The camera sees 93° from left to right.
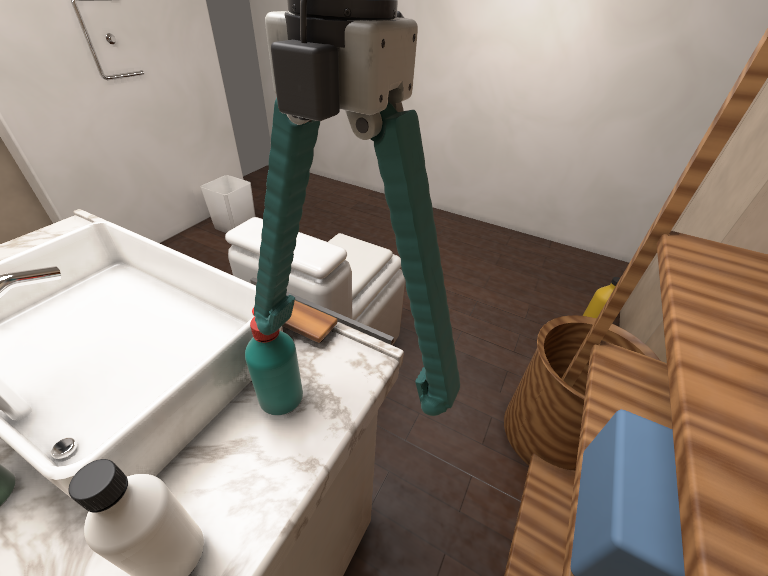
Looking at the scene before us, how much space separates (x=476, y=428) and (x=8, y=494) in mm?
1303

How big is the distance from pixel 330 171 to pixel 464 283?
5.415ft

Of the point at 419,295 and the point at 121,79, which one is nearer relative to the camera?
the point at 419,295

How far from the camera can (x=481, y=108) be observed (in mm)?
2267

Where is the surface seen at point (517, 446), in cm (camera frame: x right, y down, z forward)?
(48.7, 57.9, 133.7)

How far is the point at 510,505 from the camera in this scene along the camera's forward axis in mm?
1214

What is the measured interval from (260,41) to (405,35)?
3.176m

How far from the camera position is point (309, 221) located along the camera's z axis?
2.566m

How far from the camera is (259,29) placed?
8.807ft

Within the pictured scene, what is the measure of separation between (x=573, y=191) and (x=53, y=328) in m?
2.495

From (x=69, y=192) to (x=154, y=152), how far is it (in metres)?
0.476

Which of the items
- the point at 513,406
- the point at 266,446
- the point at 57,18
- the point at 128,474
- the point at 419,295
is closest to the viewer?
the point at 419,295

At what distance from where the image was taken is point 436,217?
269.3 cm

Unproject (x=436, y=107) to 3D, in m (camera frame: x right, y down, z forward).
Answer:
(0.343, -1.179, 2.392)

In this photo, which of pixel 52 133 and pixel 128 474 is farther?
pixel 52 133

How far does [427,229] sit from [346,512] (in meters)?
0.773

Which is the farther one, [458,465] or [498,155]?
[498,155]

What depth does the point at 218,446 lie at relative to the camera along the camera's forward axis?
51.5cm

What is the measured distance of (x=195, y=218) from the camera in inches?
95.91

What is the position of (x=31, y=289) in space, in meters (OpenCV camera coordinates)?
(-0.658, 0.003, 0.683)

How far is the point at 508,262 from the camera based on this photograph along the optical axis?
7.521 feet

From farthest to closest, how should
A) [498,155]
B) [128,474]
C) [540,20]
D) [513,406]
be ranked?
[498,155]
[540,20]
[513,406]
[128,474]

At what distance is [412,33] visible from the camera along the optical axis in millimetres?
222
